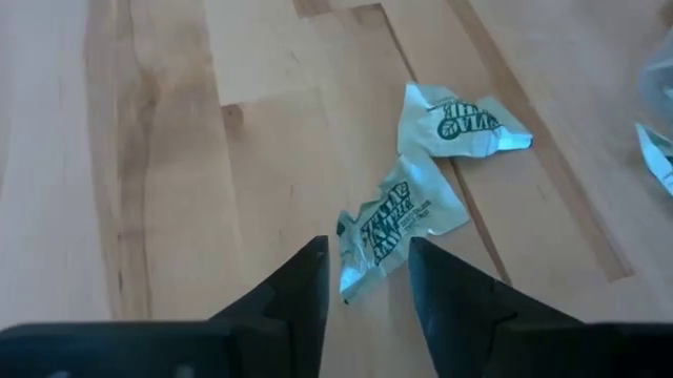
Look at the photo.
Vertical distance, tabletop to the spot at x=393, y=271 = 0.0 inches
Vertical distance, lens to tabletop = 4.7 inches
